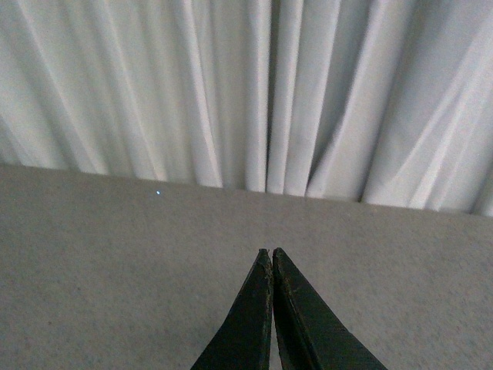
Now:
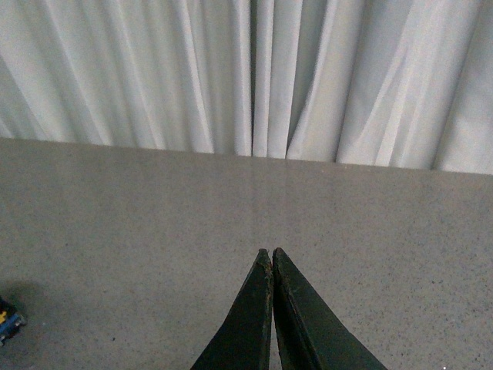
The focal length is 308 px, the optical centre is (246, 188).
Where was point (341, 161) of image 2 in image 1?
[370, 201]
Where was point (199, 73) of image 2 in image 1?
[206, 100]
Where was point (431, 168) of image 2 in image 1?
[471, 212]
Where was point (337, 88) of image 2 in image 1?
[370, 121]
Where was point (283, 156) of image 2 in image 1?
[302, 194]
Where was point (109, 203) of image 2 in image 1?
[101, 259]
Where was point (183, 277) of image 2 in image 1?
out of view
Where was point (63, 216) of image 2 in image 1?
[45, 277]
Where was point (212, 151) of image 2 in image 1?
[220, 185]
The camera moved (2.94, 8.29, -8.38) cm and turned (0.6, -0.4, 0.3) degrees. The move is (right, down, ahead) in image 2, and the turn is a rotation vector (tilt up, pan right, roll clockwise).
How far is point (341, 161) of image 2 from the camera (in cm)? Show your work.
In image 1: (370, 201)
Lens distortion: small
Without the rotation = (370, 201) rotated by (-0.6, 0.4, -0.3) degrees = (373, 204)
Disparity in y = 204 - 161 = 43 px
Pixels from centre = 204 - 188 = 16 px
Depth = (focal length * move down - pixels from centre * move ahead) / disparity = (308 * 8.29 - 16 * (-8.38)) / 43 = (2553.32 - (-134.08)) / 43 = 2687.4 / 43 = 62.5 cm
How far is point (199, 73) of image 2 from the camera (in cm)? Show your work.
In image 1: (206, 100)
Lens distortion: small
Without the rotation = (206, 100) rotated by (-0.6, 0.4, -0.3) degrees = (208, 104)
Disparity in y = 104 - 73 = 31 px
Pixels from centre = 104 - 188 = -84 px
Depth = (focal length * move down - pixels from centre * move ahead) / disparity = (308 * 8.29 - (-84) * (-8.38)) / 31 = (2553.32 - 703.92) / 31 = 1849.4 / 31 = 59.7 cm
